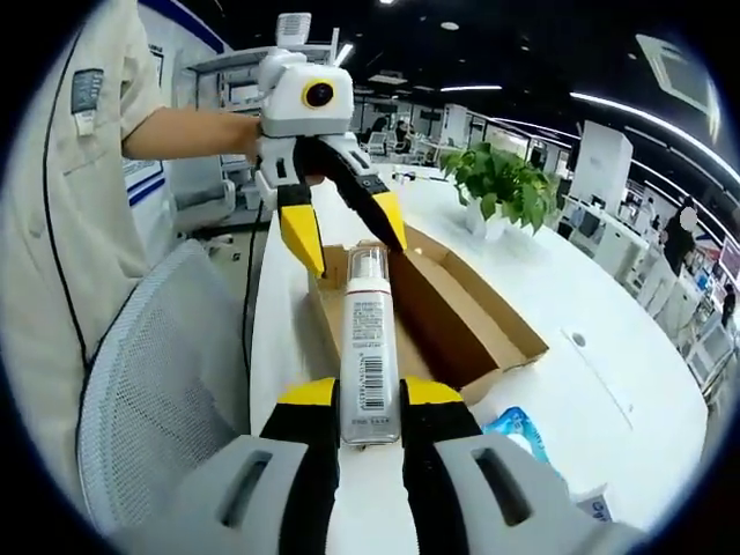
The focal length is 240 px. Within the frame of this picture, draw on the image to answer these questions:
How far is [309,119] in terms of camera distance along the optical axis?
0.168 meters

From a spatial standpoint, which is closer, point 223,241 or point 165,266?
point 165,266

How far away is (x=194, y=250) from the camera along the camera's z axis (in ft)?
0.887

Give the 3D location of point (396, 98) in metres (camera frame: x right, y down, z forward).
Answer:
(0.681, -4.807, 5.440)

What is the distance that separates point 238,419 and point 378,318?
286 mm

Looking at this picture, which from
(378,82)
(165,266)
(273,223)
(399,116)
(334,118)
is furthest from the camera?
(399,116)

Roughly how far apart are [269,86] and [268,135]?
0.046 m

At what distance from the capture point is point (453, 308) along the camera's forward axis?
0.964ft

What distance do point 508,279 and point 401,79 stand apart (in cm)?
621.0

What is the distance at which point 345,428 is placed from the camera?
0.289 feet

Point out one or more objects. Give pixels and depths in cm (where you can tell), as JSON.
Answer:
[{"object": "open cardboard shoe box", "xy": [468, 311]}, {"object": "white pump bottle", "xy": [369, 341], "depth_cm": 11.8}, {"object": "grey mesh chair", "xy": [150, 393]}, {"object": "potted plant", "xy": [505, 179], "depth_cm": 55.1}]

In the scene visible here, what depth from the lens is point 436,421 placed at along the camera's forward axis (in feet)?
0.225

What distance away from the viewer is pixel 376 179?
17.9 cm

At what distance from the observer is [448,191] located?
1149 mm

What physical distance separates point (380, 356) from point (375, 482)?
0.629 feet

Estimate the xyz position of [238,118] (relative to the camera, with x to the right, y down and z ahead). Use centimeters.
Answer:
(-15.7, -18.4, 21.4)

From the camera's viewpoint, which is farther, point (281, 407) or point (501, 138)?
point (501, 138)

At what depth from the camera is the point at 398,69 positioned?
160.43 inches
